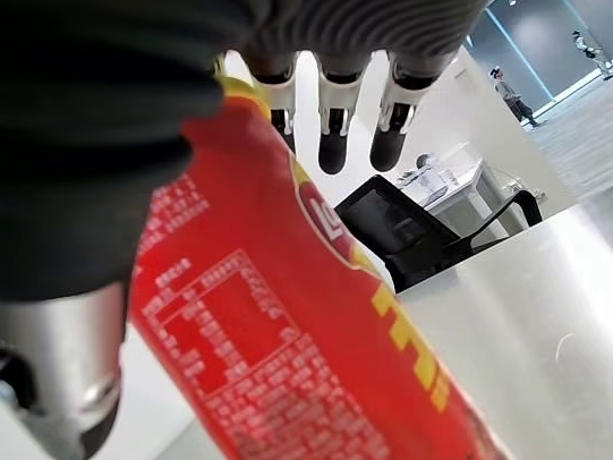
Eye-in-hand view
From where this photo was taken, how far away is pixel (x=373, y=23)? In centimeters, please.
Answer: About 7.4 centimeters.
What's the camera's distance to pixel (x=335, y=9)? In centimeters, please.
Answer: Close to 6.9 centimeters.
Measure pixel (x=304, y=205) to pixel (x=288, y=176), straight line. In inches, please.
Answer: Roughly 0.3 inches in a straight line.
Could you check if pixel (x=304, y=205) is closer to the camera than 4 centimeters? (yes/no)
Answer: No
